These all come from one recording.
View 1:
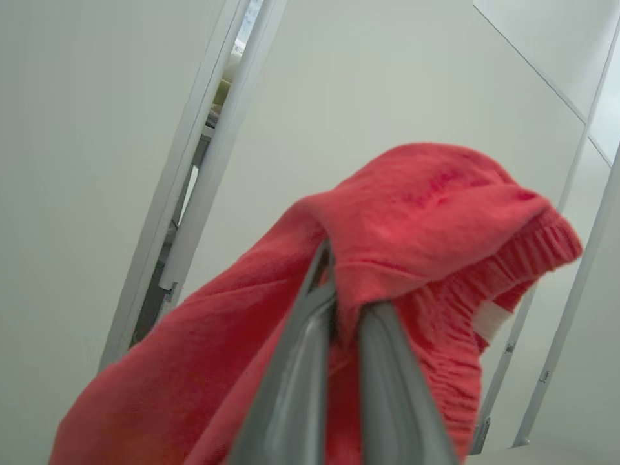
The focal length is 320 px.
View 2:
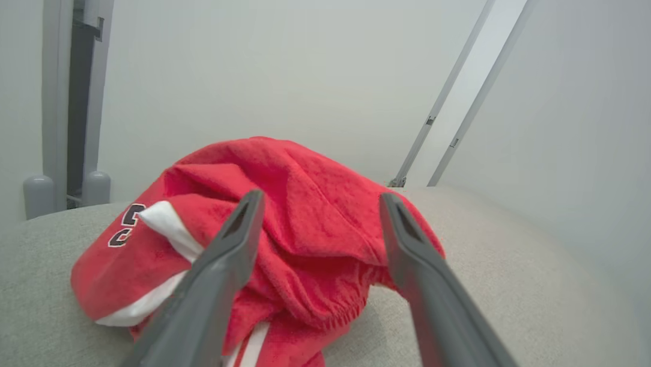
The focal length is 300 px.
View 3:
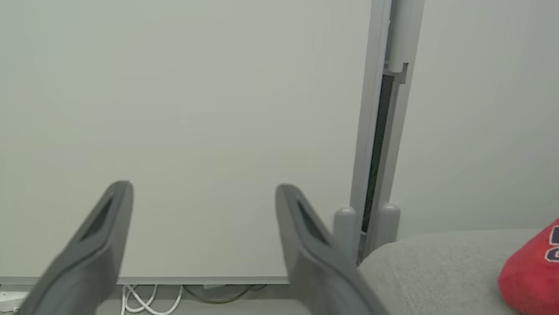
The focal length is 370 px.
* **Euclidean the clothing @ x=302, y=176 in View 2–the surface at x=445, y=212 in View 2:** 48.6 cm.
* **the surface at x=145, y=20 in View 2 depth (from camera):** 44.2 cm.
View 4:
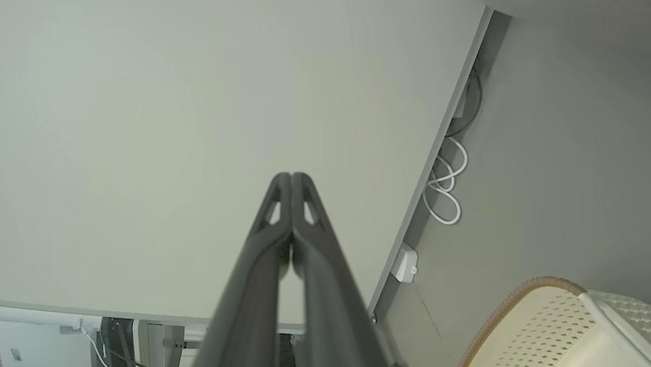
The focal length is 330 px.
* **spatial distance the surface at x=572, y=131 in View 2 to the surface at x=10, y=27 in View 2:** 113.9 cm.
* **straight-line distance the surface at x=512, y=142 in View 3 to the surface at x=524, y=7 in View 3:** 22.0 cm.
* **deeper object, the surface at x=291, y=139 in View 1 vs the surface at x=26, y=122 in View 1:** The surface at x=291, y=139 in View 1.
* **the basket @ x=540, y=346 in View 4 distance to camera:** 47.9 cm.
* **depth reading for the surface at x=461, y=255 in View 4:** 74.5 cm.
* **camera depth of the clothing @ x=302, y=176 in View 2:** 17.9 cm.
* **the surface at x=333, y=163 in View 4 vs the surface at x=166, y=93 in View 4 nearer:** The surface at x=166, y=93 in View 4.
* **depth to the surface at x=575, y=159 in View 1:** 97.2 cm.
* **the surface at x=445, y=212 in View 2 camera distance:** 58.9 cm.
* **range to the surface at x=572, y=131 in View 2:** 76.4 cm.
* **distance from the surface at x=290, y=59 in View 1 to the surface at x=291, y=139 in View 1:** 12.8 cm.
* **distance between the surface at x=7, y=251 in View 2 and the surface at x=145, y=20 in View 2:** 37.4 cm.
